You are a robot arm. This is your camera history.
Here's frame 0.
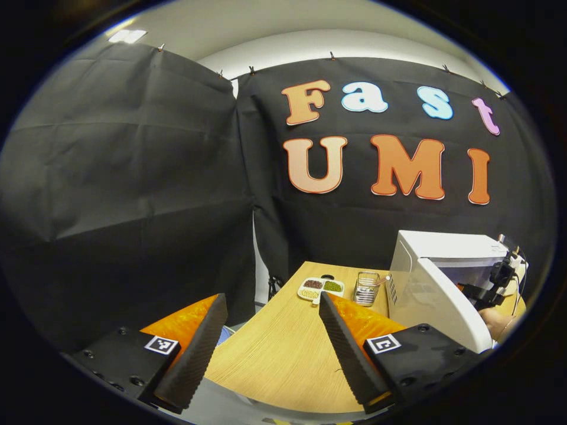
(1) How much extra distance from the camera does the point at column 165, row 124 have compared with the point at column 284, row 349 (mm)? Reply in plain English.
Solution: That's about 242 mm.
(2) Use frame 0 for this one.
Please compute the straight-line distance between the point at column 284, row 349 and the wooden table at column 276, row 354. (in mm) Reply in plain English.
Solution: It's about 28 mm.
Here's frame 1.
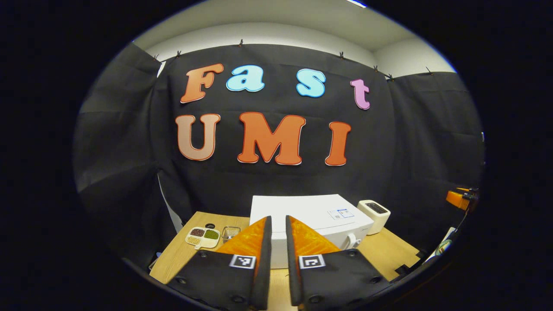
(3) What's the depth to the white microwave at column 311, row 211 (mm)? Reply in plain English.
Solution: About 451 mm.
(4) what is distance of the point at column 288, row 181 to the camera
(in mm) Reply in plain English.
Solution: It's 807 mm away.
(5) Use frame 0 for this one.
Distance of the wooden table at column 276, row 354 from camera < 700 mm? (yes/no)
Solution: yes
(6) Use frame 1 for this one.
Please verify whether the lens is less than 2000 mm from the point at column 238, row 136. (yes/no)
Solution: yes
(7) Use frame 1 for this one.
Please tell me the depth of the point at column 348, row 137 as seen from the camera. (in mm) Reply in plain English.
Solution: 805 mm or so.
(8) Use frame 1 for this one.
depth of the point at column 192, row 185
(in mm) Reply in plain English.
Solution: The point at column 192, row 185 sits about 801 mm away.
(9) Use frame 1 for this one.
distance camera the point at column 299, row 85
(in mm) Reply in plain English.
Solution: Approximately 719 mm.
